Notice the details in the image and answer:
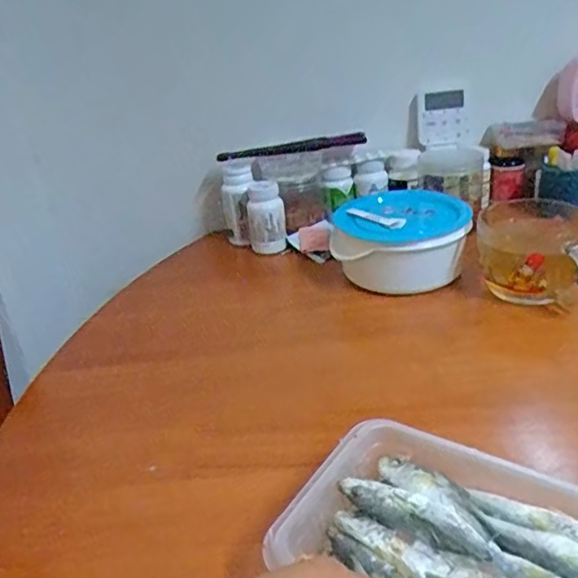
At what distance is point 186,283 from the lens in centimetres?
74.9

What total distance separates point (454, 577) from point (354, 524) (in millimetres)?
59

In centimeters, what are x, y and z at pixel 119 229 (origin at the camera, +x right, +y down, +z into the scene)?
(-25.5, -9.0, 84.4)

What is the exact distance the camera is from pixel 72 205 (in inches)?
29.35

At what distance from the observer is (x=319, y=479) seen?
1.085 ft

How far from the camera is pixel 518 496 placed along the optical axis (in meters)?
0.321

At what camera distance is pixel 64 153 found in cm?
55.6

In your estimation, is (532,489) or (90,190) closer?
(532,489)

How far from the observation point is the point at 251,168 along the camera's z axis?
801 millimetres

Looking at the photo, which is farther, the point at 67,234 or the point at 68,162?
the point at 67,234

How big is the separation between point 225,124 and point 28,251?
0.345 metres

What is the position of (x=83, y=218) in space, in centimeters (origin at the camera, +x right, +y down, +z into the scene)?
(-28.8, -9.9, 78.7)

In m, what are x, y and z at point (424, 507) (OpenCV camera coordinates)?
(0.077, 0.124, 0.318)

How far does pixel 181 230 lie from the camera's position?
94.0 centimetres

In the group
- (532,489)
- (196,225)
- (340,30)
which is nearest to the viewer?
(532,489)

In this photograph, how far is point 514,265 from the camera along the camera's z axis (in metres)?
0.557

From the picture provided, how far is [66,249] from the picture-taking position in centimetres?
84.4

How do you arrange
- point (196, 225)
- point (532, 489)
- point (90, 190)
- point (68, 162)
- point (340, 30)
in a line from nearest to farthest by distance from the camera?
point (532, 489) → point (68, 162) → point (90, 190) → point (340, 30) → point (196, 225)

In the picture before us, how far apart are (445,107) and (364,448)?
0.622 metres

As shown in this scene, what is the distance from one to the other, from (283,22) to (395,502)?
564 millimetres

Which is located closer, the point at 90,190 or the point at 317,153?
the point at 90,190

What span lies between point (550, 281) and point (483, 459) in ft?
0.924

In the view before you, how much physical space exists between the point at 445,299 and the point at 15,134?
44.9cm
